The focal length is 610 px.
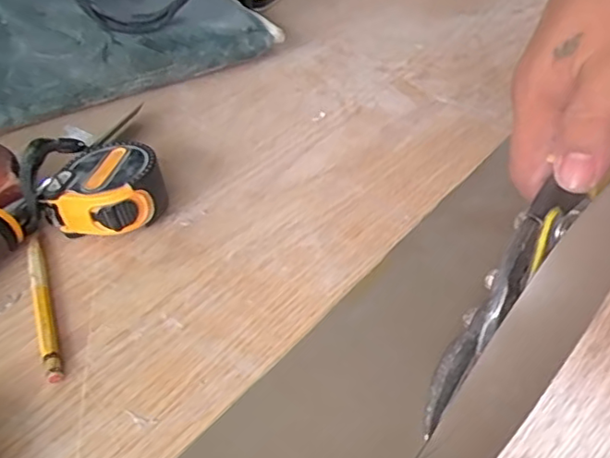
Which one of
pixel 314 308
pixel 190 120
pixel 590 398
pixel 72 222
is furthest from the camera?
pixel 190 120

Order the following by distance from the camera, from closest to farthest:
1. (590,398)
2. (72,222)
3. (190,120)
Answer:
(590,398), (72,222), (190,120)

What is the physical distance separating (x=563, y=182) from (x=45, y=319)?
259mm

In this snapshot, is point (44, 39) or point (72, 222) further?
point (44, 39)

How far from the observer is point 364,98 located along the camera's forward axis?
19.01 inches

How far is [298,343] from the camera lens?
0.985 feet

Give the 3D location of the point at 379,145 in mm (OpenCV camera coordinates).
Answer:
(53, -60, 433)

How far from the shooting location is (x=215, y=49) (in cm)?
49.4

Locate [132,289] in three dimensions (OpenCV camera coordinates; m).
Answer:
(-0.095, 0.033, 0.332)

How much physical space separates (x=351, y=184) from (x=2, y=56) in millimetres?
258

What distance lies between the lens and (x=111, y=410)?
276 millimetres

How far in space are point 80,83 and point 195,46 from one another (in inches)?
3.66

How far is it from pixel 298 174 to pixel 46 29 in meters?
0.200

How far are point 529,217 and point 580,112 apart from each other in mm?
50

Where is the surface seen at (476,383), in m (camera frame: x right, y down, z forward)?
(0.074, 0.067, 0.260)

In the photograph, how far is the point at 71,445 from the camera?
0.264 meters

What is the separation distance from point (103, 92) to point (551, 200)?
343 mm

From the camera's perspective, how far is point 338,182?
40.1 cm

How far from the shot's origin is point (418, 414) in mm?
265

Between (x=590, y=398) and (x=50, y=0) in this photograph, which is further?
(x=50, y=0)

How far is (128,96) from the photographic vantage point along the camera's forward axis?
484mm

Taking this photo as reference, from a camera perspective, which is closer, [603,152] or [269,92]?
[603,152]

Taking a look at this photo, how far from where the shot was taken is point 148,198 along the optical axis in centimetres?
35.1
